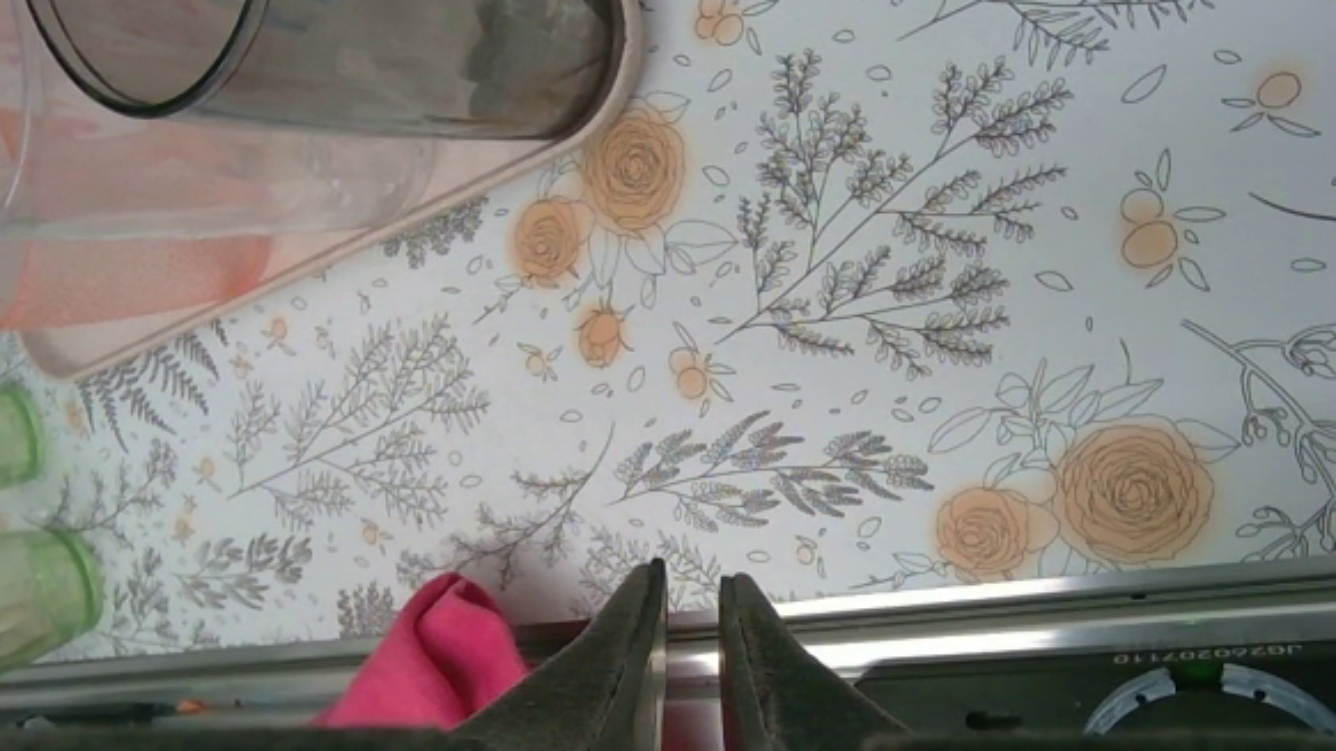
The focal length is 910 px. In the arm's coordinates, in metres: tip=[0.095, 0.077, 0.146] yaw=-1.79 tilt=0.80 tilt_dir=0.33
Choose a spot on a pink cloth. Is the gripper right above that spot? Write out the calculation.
Pink cloth: pixel (446, 662)
Where the gripper would land: (919, 454)
Gap right in the picture ≈ -0.150 m
Gap up in the picture ≈ -0.081 m
Picture right, in the arm's axes = (cos(yaw), sin(yaw)) = (cos(-1.79), sin(-1.79)) = (-0.217, -0.976)
Picture up, in the arm's axes = (-sin(yaw), cos(yaw)) = (0.976, -0.217)
Move = gap right × picture right + gap up × picture up = -0.150 × (-0.217, -0.976) + (-0.081) × (0.976, -0.217) = (-0.047, 0.164) m
New position = tip + move = (0.095, 0.077) + (-0.047, 0.164) = (0.048, 0.241) m
Distance to move = √((-0.047)² + 0.164²) = 0.171 m
Lined up (within 0.02 m)? 0.171 ≥ 0.02, so no
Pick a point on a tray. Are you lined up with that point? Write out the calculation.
Tray: pixel (464, 168)
Where the gripper would land: (919, 454)
Gap right in the picture ≈ -0.165 m
Gap up in the picture ≈ 0.089 m
Picture right, in the arm's axes = (cos(yaw), sin(yaw)) = (cos(-1.79), sin(-1.79)) = (-0.217, -0.976)
Picture up, in the arm's axes = (-sin(yaw), cos(yaw)) = (0.976, -0.217)
Move = gap right × picture right + gap up × picture up = -0.165 × (-0.217, -0.976) + 0.089 × (0.976, -0.217) = (0.123, 0.142) m
New position = tip + move = (0.095, 0.077) + (0.123, 0.142) = (0.218, 0.219) m
Distance to move = √(0.123² + 0.142²) = 0.188 m
Lined up (within 0.02 m)? 0.188 ≥ 0.02, so no
